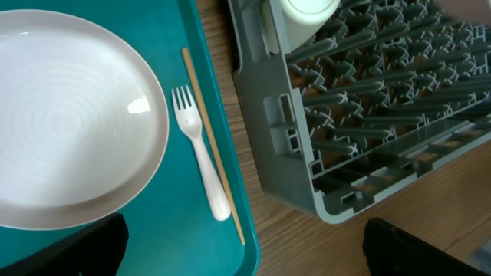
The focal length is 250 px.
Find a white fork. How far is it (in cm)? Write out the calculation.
Position in the image: (189, 123)
Edge pixels: (178, 88), (222, 220)
Size in the image = √((222 − 178)² + (220 − 88)²) = 139 px
Physical size ≈ 15.6 cm
Distance = focal length × physical size / size in the image = 250 × 15.6 / 139 = 28.1 cm
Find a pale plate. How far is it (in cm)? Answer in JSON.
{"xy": [84, 116], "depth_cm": 23.1}
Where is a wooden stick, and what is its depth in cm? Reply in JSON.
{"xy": [186, 56], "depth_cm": 26.2}
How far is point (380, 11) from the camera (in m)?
0.346
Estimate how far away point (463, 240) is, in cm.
48.7
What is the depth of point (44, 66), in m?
0.218
